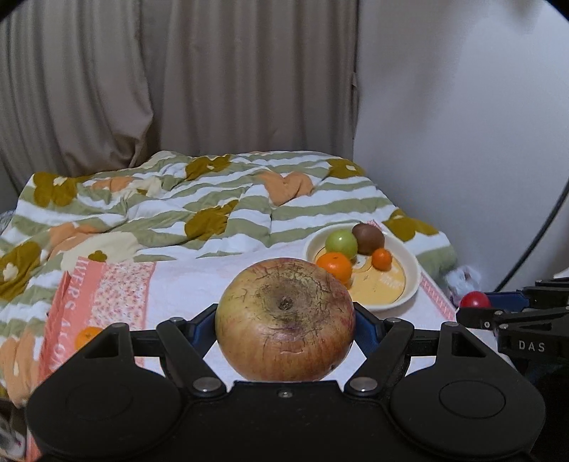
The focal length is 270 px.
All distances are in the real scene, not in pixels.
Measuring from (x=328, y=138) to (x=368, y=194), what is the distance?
711 mm

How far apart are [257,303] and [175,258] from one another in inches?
26.79

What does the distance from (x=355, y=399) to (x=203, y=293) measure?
1.213 feet

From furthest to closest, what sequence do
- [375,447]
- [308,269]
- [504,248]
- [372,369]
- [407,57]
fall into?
[407,57] → [504,248] → [308,269] → [372,369] → [375,447]

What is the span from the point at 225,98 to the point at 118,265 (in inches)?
44.58

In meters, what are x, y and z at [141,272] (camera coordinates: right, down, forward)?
(-0.265, 0.044, 0.438)

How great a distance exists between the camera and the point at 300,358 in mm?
102

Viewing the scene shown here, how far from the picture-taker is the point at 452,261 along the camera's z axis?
64.8cm

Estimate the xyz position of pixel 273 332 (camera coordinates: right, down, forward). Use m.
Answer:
(-0.005, 0.034, 0.105)

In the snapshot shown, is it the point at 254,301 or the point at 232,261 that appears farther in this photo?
the point at 232,261

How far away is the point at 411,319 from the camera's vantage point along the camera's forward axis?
14.41 inches

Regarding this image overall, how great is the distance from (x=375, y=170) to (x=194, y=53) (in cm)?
112.3

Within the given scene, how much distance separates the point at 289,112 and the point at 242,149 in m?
0.344

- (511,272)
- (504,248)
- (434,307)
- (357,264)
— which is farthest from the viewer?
(504,248)

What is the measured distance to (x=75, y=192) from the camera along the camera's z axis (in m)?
0.801

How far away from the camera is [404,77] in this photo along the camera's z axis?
87.8 cm

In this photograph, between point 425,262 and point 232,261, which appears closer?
point 232,261

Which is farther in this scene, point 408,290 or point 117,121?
point 117,121

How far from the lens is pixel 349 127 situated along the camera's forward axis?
4.489 ft

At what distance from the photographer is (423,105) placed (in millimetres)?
841

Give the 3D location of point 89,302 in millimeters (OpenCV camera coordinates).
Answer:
(-335, 93, 357)

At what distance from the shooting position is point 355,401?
56mm

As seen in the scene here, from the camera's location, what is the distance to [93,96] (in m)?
0.885
